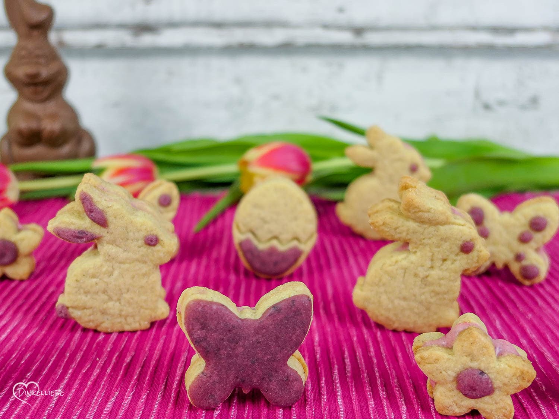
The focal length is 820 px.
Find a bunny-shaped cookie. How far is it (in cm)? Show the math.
Pixel: (418, 260)
Endpoints: (401, 329), (436, 190)
Size in the image = √((436 - 401)² + (329 - 190)²) = 143 px
Actual size ≈ 6.2 cm
Depth = focal length × actual size / size in the image = 820 × 6.2 / 143 = 35.6 cm
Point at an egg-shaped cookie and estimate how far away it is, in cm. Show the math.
Pixel: (274, 227)
Endpoints: (266, 276), (281, 177)
Size in the image = √((281 - 266)² + (276 - 177)²) = 100 px
Actual size ≈ 4.9 cm
Depth = focal length × actual size / size in the image = 820 × 4.9 / 100 = 40.2 cm
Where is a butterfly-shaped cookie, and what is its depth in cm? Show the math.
Pixel: (246, 345)
Endpoints: (195, 350), (305, 336)
Size in the image = √((305 - 195)² + (350 - 336)²) = 111 px
Actual size ≈ 4.2 cm
Depth = focal length × actual size / size in the image = 820 × 4.2 / 111 = 31.0 cm
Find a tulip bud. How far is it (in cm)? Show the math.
Pixel: (274, 164)
Endpoints: (239, 168), (310, 159)
Size in the image = √((310 - 239)² + (168 - 159)²) = 72 px
Actual size ≈ 4.2 cm
Depth = focal length × actual size / size in the image = 820 × 4.2 / 72 = 47.8 cm
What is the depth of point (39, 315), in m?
0.367
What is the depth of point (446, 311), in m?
0.359
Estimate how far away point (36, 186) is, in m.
0.489
